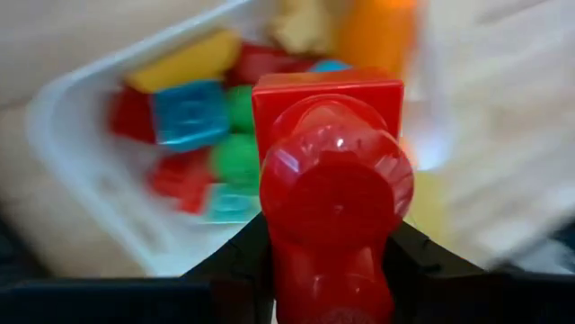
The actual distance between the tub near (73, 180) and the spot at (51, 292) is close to 19.6 cm.
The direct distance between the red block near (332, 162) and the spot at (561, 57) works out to 44.0 cm.
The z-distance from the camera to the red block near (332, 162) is 5.3 cm.
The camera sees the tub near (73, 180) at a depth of 19.3 cm.
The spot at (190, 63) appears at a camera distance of 16.7 cm.
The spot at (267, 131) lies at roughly 6.5 cm from the camera.
